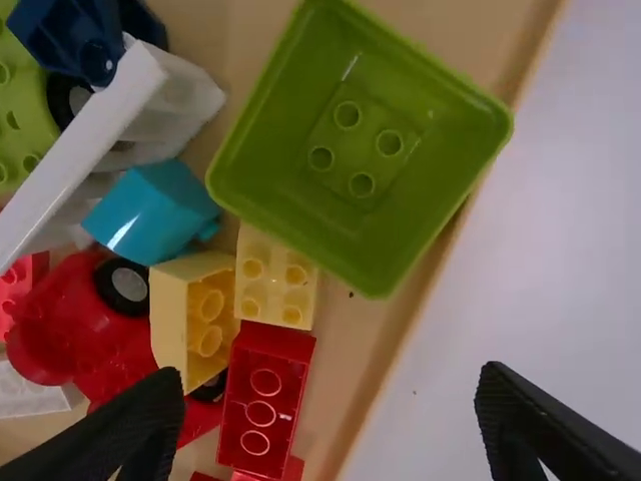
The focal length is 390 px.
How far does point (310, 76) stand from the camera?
11.7 cm

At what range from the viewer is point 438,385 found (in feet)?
0.59

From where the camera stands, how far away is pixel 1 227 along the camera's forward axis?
13.8 cm

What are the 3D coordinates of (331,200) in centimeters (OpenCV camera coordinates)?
(0.1, -1.5, 13.6)

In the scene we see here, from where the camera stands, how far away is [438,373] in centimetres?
17.8

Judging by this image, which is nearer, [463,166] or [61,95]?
[463,166]

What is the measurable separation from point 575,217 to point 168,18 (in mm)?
176

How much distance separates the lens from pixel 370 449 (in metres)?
0.20

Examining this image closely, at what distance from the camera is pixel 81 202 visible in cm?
15.3

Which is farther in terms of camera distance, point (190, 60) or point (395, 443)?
point (395, 443)

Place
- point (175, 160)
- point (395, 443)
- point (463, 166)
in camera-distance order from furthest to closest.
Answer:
point (395, 443), point (175, 160), point (463, 166)

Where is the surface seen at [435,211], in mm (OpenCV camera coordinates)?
(31, -10, 116)

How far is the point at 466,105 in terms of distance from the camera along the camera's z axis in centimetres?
10.8

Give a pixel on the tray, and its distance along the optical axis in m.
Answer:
[361, 355], 0.178 m

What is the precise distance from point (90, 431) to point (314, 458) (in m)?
0.16

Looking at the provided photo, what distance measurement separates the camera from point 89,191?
0.15 metres

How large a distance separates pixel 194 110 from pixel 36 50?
2.00 inches

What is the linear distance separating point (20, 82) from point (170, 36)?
0.05 m
